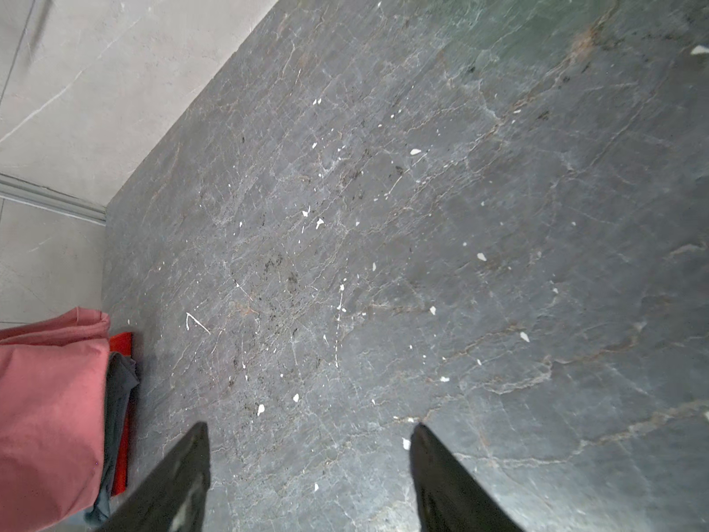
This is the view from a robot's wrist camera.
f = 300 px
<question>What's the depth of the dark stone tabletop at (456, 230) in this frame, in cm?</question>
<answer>about 24.5 cm</answer>
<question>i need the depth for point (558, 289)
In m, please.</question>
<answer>about 0.209 m</answer>
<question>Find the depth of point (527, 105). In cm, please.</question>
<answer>about 23.7 cm</answer>
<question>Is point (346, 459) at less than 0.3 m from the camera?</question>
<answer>yes</answer>
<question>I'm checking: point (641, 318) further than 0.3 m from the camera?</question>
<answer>no</answer>
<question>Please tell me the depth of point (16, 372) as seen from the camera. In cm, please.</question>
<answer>about 28.4 cm</answer>
